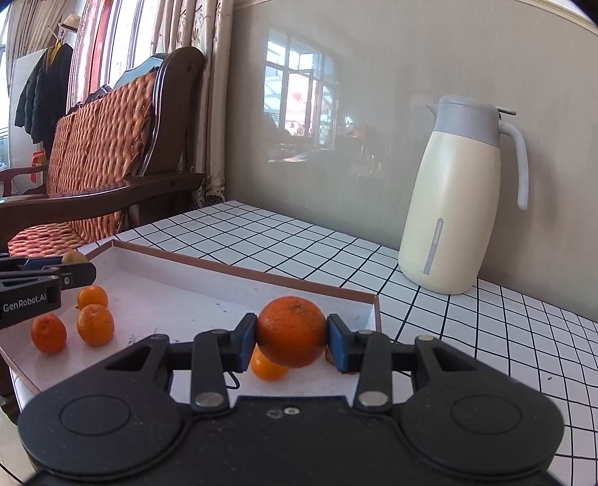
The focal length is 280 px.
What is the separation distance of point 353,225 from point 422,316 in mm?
292

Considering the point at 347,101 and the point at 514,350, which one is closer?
the point at 514,350

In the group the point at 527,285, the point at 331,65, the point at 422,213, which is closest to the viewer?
the point at 422,213

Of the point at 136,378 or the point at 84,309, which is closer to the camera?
the point at 136,378

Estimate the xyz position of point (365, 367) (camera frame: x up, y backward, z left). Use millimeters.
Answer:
(-32, -73, -20)

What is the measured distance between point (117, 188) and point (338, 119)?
18.75 inches

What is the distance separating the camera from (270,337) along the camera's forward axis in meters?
0.127

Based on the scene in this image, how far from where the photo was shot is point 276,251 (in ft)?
1.465

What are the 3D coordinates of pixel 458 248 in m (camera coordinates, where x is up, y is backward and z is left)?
(0.009, -0.330, -0.222)

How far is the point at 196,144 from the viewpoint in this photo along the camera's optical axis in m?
0.669

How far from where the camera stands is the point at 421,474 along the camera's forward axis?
0.111 ft

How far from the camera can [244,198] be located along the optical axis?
0.722 meters

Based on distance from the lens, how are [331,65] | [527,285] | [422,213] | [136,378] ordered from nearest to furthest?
[136,378]
[422,213]
[527,285]
[331,65]

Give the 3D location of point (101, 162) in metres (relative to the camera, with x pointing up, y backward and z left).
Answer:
(0.289, -0.692, 0.604)

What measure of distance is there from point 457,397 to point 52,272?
0.221m

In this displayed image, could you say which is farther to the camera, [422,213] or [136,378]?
[422,213]

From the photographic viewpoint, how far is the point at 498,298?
35.6 centimetres

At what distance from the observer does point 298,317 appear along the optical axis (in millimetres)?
129

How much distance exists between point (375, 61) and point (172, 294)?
0.533 metres

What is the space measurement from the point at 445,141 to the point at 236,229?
15.25 inches

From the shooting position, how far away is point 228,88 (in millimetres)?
641

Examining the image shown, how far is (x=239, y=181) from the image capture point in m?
0.717

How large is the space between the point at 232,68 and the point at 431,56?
19.73 inches
